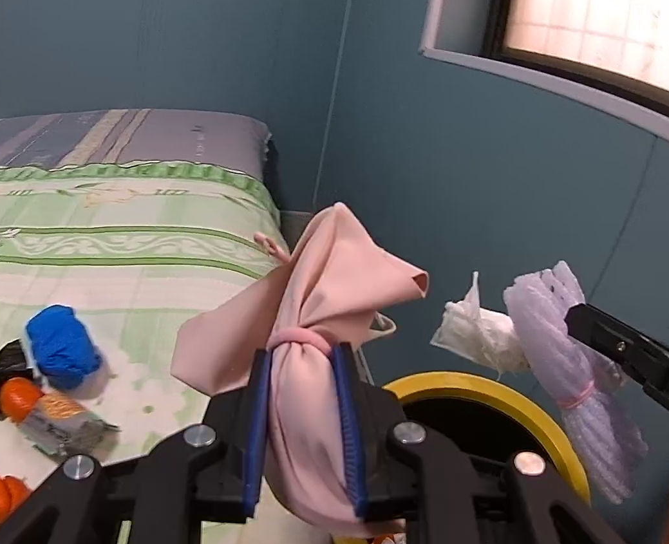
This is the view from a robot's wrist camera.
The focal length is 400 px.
Quick one: depth of the surface at x=13, y=297? Reply in plain English.
=> Somewhere near 15.9 in.
Quick one: depth of the surface at x=250, y=458? Reply in plain English.
=> Somewhere near 2.9 in.
Quick one: depth of the surface at x=633, y=215? Reply in plain English.
=> Somewhere near 14.0 in.
Quick one: depth of the surface at x=53, y=490? Reply in plain English.
=> Somewhere near 2.1 in.
Quick one: depth of the surface at x=270, y=159? Reply in plain English.
=> Somewhere near 68.3 in.
Quick one: depth of the surface at x=272, y=94? Reply in plain English.
=> Somewhere near 61.9 in.
Between the surface at x=322, y=22 and the surface at x=250, y=458, what's the distance? Reply in plain English.
=> About 68.2 in, straight-line.
